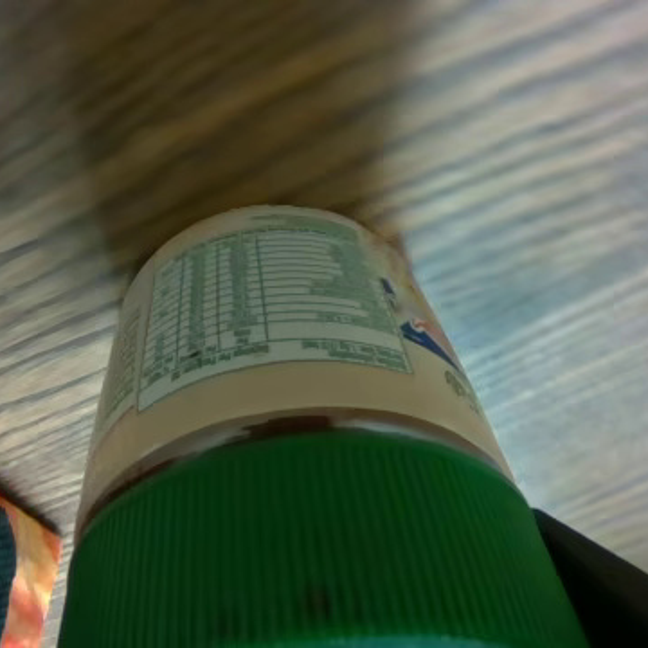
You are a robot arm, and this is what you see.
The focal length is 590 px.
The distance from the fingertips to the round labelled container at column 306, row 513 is 1.4 in.
